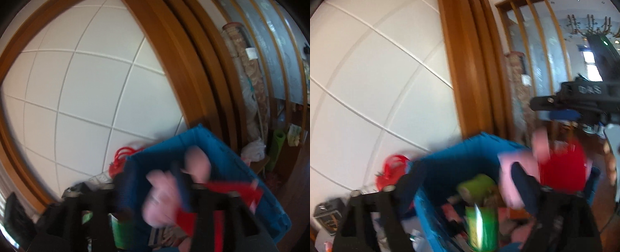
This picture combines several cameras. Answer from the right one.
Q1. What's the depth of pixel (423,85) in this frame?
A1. I'd estimate 66.8 cm.

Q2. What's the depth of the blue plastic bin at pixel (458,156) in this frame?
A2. I'd estimate 59.3 cm.

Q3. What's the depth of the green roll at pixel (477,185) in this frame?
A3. I'd estimate 52.4 cm.

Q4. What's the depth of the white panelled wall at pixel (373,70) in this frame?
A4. I'd estimate 48.1 cm.

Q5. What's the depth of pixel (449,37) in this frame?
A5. I'd estimate 60.6 cm.

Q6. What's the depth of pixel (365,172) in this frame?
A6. I'd estimate 49.0 cm.

